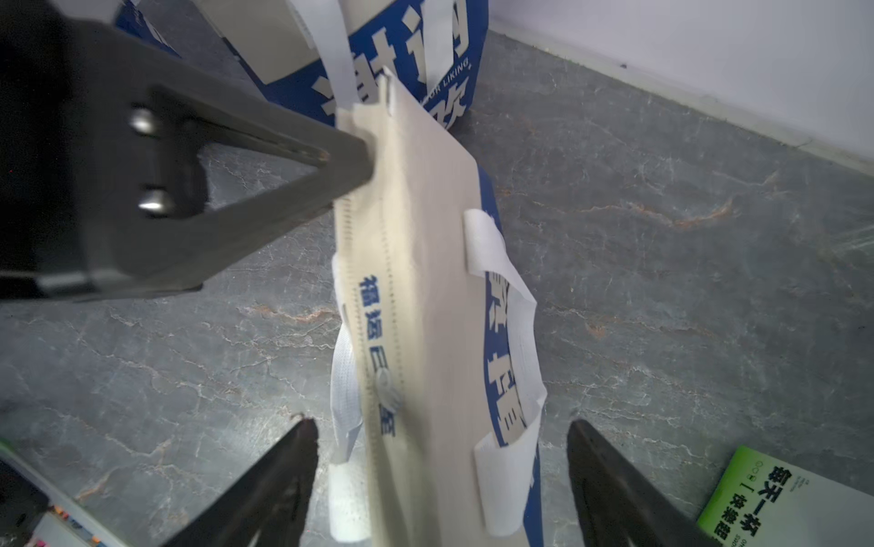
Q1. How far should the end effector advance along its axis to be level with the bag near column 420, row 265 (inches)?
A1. 1.3 in ahead.

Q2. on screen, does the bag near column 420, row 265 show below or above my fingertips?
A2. The bag near column 420, row 265 appears above the fingertips in the picture.

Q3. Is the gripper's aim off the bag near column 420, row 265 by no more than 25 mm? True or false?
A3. False

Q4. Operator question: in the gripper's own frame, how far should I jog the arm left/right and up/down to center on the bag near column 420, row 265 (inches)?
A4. It's 0.3 in to the left and 1.6 in up in the gripper's frame.

